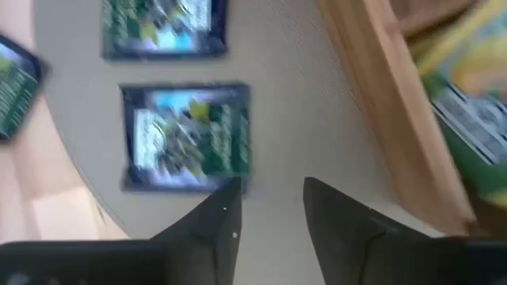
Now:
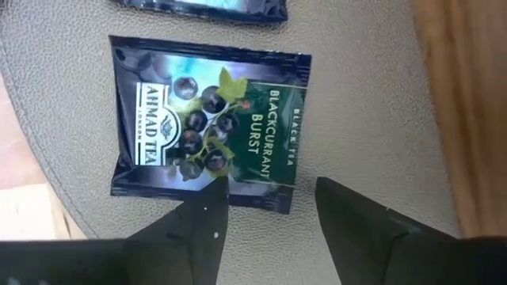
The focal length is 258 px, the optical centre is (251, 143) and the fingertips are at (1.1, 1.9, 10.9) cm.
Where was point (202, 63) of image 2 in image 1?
[177, 94]
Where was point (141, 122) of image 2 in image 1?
[139, 137]
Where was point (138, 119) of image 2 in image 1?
[137, 136]
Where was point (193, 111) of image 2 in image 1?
[173, 127]
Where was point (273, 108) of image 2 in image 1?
[228, 121]
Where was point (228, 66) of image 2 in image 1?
[194, 94]
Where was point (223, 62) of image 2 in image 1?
[190, 92]
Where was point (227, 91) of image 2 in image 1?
[195, 112]
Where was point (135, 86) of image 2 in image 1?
[135, 114]
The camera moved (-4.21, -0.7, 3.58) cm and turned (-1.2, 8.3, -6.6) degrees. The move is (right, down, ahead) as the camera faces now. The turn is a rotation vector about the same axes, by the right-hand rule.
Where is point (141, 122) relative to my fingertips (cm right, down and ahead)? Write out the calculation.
Same point in image 1: (139, 137)
Lens distortion: small
Without the rotation = (139, 137) rotated by (1.2, -8.3, 6.6) degrees = (93, 115)
Shift in x = 93 - 141 = -48 px
Pixels from centre = 93 - 251 = -158 px
Depth = (focal length × move right - pixels from centre × move ahead) / shift = (258 × (-4.21) - (-158) × 3.58) / (-48) = (-1086.18 - (-565.64)) / (-48) = -520.54 / (-48) = 10.8 cm
Right of the camera = (x - centre x) × depth / focal length = (141 - 251) × 10.8 / 258 = -4.6 cm
Down from the camera = (y - centre y) × depth / focal length = (122 - 143) × 10.8 / 258 = -0.9 cm
Offset = (right, down, depth) - fingertips = (-4.6, -0.9, 10.8) - (1.1, 1.9, 10.9) = (-5.7, -2.8, -0.1) cm
If I closed now, would that point be between the fingertips? no
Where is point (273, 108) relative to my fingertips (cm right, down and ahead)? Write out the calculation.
Same point in image 1: (228, 121)
Lens distortion: small
Without the rotation = (228, 121) rotated by (1.2, -8.3, 6.6) degrees = (193, 110)
Shift in x = 193 - 273 = -80 px
Pixels from centre = 193 - 251 = -58 px
Depth = (focal length × move right - pixels from centre × move ahead) / shift = (258 × (-4.21) - (-58) × 3.58) / (-80) = (-1086.18 - (-207.64)) / (-80) = -878.54 / (-80) = 11.0 cm
Right of the camera = (x - centre x) × depth / focal length = (273 - 251) × 11.0 / 258 = 0.9 cm
Down from the camera = (y - centre y) × depth / focal length = (108 - 143) × 11.0 / 258 = -1.5 cm
Offset = (right, down, depth) - fingertips = (0.9, -1.5, 11.0) - (1.1, 1.9, 10.9) = (-0.2, -3.4, 0.1) cm
If I closed now, would that point be between the fingertips? no
